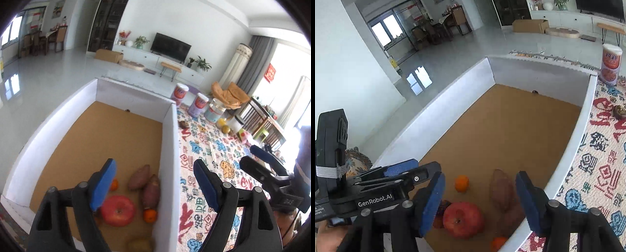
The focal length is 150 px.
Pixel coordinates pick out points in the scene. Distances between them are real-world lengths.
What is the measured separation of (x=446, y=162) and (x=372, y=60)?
1832mm

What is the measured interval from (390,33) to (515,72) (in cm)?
546.0

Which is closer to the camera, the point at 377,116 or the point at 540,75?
the point at 540,75

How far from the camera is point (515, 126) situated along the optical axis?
329 mm

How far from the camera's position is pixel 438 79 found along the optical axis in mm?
2137

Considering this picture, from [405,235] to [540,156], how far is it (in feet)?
0.877

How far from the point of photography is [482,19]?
363.6cm

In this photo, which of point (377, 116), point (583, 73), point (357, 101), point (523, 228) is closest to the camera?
point (523, 228)

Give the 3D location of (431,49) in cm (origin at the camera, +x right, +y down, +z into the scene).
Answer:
(-111.2, -220.4, 382.2)

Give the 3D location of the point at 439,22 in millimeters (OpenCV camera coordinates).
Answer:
(-876, -2865, 3353)

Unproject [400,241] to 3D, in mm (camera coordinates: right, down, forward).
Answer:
(-31, 48, 45)

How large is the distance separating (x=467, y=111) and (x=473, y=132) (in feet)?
0.276

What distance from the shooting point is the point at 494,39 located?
2542mm

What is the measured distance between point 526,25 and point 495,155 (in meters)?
2.830

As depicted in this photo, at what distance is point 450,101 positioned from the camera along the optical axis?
1.241 ft

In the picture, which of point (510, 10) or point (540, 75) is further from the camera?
point (510, 10)

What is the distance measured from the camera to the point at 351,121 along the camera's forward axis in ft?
5.050

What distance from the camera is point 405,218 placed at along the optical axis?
0.195 ft

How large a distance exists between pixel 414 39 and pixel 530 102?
17.840 feet

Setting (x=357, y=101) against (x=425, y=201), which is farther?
(x=357, y=101)

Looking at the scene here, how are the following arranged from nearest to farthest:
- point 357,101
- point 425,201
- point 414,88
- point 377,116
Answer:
point 425,201, point 357,101, point 377,116, point 414,88

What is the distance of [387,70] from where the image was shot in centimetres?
268.1

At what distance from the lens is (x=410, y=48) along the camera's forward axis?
14.941ft
